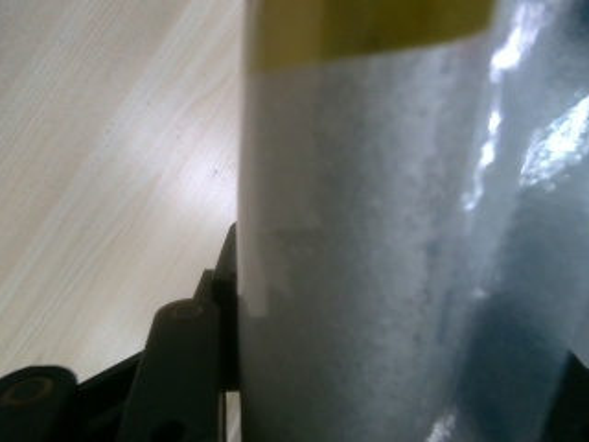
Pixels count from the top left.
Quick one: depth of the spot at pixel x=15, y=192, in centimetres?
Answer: About 18.6 centimetres from the camera.
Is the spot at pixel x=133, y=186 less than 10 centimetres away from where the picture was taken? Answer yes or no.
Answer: no
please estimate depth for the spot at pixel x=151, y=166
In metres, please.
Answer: It's roughly 0.264 metres from the lens.
